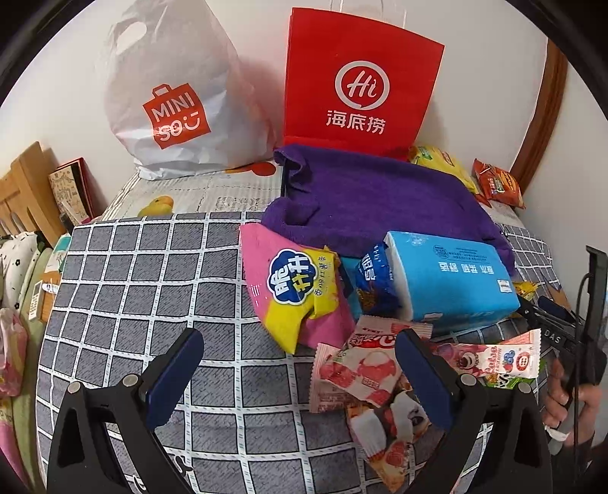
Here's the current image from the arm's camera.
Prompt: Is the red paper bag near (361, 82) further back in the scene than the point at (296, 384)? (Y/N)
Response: Y

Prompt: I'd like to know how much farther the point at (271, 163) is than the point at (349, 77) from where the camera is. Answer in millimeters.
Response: 116

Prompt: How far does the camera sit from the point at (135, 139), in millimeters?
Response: 257

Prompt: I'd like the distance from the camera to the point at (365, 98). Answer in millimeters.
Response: 279

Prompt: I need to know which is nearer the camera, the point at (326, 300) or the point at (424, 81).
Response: point at (326, 300)

